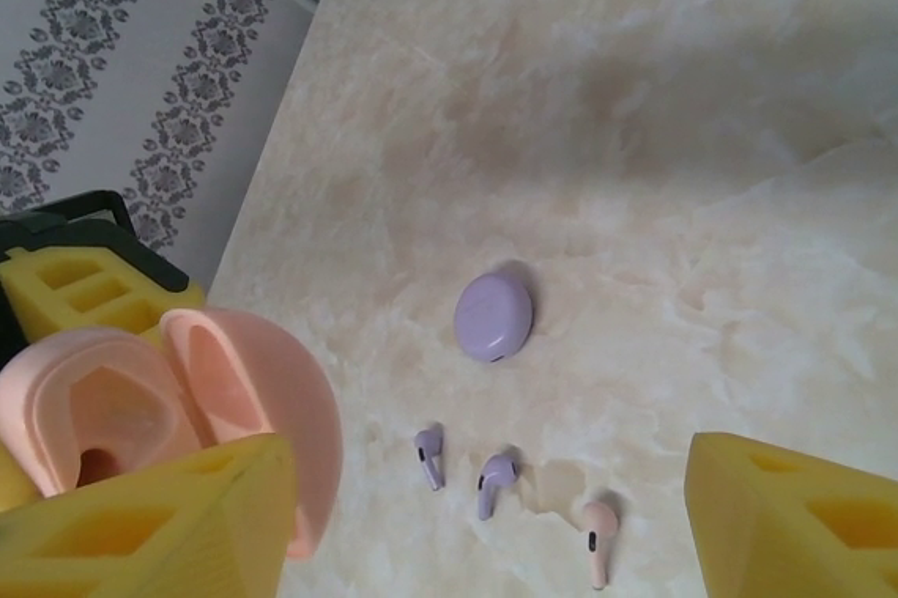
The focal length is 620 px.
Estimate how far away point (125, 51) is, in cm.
67.7
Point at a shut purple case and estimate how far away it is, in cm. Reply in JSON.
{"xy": [493, 315], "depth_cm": 32.9}
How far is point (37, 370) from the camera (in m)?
0.086
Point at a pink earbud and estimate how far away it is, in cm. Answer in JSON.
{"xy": [599, 535], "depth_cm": 25.6}
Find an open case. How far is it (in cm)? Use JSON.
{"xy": [126, 413], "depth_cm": 9.5}
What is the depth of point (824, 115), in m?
0.260
